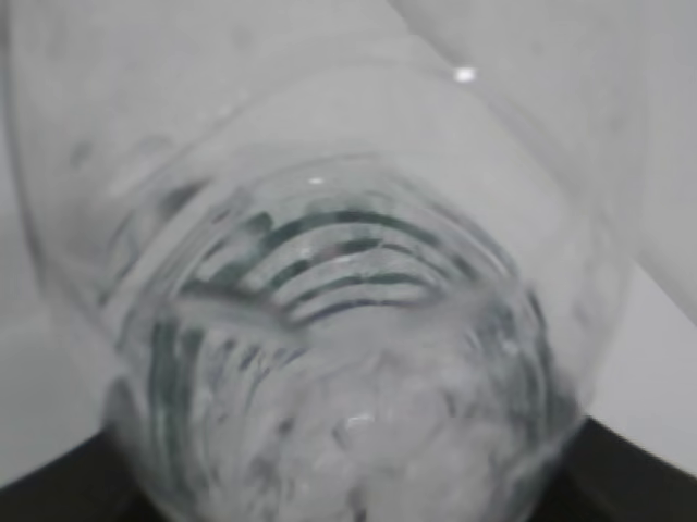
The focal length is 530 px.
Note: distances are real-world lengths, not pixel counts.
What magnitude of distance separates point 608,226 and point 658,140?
0.242 ft

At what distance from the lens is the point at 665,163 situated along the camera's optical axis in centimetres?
38.7

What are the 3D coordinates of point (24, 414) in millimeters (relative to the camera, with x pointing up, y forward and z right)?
(-71, 220, -133)

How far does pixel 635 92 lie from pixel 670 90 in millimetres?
27

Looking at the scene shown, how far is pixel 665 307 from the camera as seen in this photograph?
0.409m

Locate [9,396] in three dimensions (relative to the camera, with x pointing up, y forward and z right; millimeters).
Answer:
(-64, 222, -141)

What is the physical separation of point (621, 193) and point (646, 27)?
0.120m

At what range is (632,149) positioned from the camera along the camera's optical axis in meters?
0.408

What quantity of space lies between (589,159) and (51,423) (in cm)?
40.2

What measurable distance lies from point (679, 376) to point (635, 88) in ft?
0.679

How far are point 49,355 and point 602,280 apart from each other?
35.6 centimetres

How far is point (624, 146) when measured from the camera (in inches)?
16.23

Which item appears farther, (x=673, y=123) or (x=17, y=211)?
(x=673, y=123)

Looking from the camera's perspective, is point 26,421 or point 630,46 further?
point 630,46

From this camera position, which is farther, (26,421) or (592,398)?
(592,398)

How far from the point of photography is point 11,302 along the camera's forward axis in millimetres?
245

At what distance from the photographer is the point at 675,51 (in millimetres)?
359

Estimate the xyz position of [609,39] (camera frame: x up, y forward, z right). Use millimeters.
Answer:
(150, 401, 192)

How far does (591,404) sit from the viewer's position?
329 millimetres

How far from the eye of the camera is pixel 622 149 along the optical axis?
0.414 meters

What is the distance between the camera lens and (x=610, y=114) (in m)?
0.413
